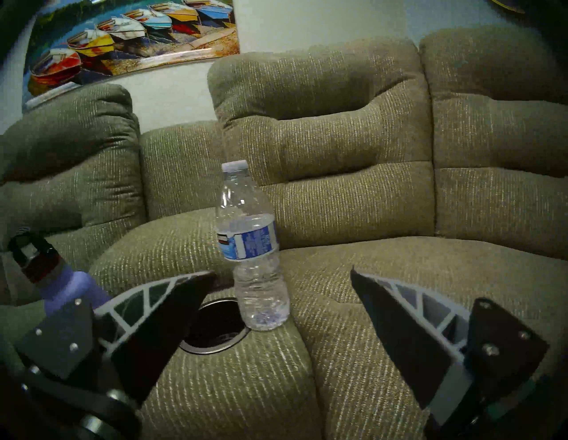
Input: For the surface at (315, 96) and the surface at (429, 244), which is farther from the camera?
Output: the surface at (315, 96)
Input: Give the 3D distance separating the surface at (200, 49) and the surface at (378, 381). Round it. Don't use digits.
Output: one hundred twenty-nine centimetres
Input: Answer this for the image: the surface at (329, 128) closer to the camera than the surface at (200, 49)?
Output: yes
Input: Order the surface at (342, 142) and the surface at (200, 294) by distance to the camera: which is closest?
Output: the surface at (200, 294)
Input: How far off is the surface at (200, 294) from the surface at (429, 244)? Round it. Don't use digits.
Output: fifty-nine centimetres
